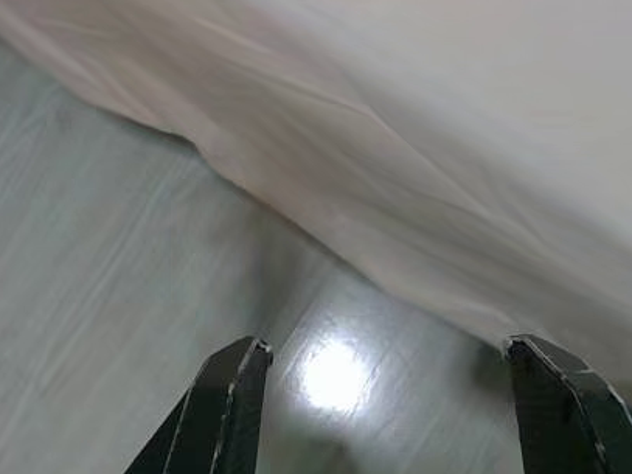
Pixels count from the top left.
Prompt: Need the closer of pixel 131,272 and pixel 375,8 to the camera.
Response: pixel 375,8

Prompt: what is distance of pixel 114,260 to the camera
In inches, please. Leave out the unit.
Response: 28.2

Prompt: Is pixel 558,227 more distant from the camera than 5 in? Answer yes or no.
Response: yes

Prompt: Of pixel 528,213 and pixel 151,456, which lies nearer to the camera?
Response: pixel 151,456

